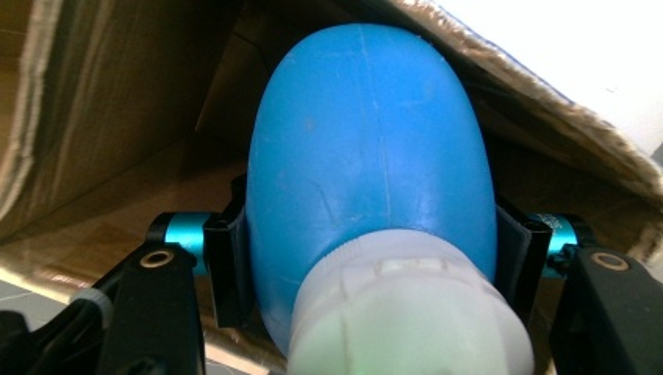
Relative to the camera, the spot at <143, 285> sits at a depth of 6.3 cm.
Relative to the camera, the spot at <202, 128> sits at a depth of 22.8 cm.
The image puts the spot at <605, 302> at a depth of 6.1 cm.
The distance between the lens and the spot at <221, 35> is 19.0 cm.
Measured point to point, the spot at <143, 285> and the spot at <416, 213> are 5.6 cm apart.
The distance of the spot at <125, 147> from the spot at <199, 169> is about 5.2 cm.
